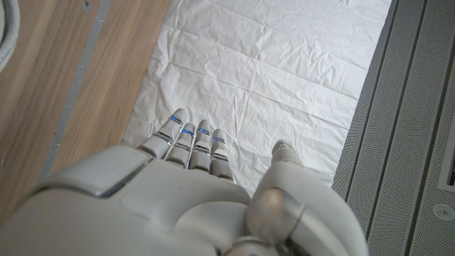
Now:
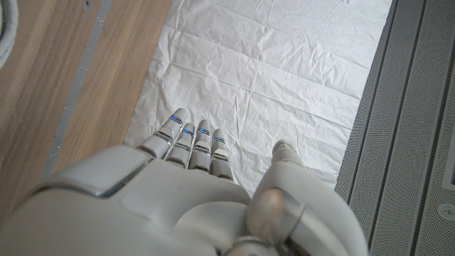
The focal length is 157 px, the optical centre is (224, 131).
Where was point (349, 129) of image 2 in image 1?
[346, 129]
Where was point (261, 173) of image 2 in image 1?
[259, 172]
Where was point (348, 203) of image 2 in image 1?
[347, 203]
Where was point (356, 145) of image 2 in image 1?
[354, 145]
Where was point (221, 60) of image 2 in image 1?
[220, 60]
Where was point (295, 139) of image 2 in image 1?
[292, 138]
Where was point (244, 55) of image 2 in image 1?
[243, 54]
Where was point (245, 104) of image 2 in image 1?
[243, 103]
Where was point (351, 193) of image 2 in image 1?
[348, 192]
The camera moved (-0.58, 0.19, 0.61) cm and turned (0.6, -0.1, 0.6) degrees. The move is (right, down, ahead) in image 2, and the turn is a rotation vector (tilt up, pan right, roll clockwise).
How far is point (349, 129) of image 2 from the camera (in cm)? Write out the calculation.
Same point in image 1: (346, 129)
Lens distortion: small
Without the rotation = (346, 129) rotated by (-0.6, 0.1, -0.6) degrees = (346, 129)
Parallax in x = 346 - 349 = -3 px, too small to triangulate
Depth by eye ~ 67.1 cm
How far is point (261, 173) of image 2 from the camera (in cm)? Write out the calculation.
Same point in image 1: (259, 172)
Lens distortion: small
Without the rotation = (259, 172) rotated by (-0.6, 0.1, -0.6) degrees = (260, 173)
Parallax in x = 260 - 261 = -1 px, too small to triangulate
Depth by eye ~ 59.9 cm
